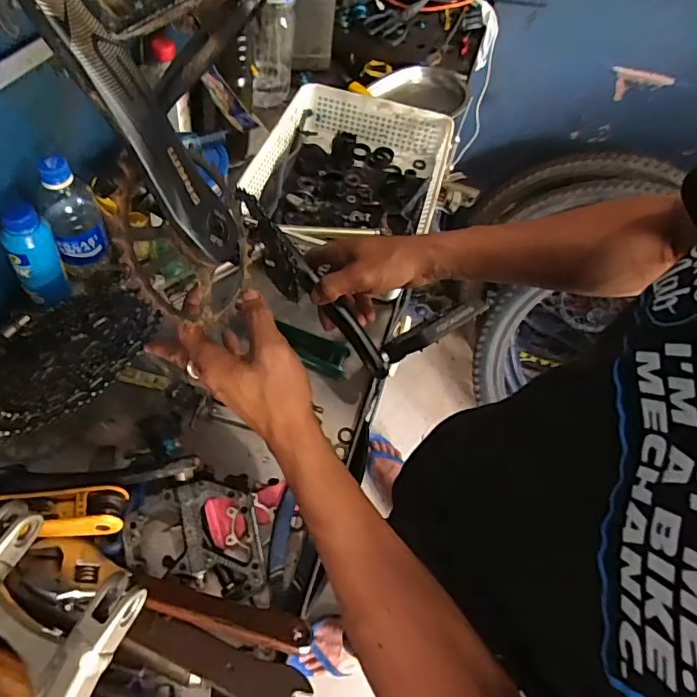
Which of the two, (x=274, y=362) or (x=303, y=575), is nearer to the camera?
(x=274, y=362)

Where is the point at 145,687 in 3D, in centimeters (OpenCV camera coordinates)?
(-16.9, 26.9, 43.8)

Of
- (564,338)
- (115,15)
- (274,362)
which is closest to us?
(115,15)

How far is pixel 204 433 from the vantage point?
545 millimetres

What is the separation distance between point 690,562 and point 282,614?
0.334m

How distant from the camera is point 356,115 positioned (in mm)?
785

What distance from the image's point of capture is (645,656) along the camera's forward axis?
229mm

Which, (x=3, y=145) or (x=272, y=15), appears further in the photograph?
(x=272, y=15)

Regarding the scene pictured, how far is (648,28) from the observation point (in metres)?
1.081

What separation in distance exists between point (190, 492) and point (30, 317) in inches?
11.59

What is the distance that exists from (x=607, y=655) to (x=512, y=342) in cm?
119.1

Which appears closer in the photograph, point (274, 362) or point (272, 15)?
point (274, 362)

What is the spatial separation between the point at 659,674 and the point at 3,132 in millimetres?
594

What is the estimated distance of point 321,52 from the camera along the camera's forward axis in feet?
2.930

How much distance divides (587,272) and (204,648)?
46.0 cm

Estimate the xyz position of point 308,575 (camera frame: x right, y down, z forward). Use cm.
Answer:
(-4.3, 20.4, 50.5)

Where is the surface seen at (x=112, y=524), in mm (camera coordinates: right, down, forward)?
(-206, 147, 444)

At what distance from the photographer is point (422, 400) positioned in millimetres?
1583

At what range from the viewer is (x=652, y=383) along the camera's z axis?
27.0 cm

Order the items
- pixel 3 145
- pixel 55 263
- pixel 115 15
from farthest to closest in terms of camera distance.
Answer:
1. pixel 55 263
2. pixel 3 145
3. pixel 115 15

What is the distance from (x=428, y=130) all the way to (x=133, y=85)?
1.978 ft

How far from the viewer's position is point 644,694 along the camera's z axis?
0.748 feet

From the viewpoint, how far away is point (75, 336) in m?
0.505
